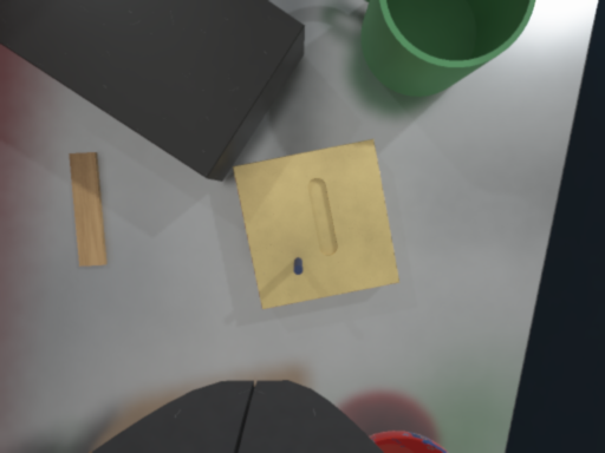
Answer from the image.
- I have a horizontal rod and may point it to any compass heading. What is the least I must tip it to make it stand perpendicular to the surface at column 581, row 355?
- 0 deg
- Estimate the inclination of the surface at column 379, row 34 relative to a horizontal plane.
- 89 deg
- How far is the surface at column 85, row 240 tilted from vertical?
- 90 deg
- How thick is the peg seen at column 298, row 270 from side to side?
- 0.6cm
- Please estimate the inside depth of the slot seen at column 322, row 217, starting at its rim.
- 0.4cm
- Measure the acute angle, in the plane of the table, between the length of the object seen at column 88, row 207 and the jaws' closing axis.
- 87 deg
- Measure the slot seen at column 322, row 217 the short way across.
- 1.4cm
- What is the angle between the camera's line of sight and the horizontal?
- 86 deg
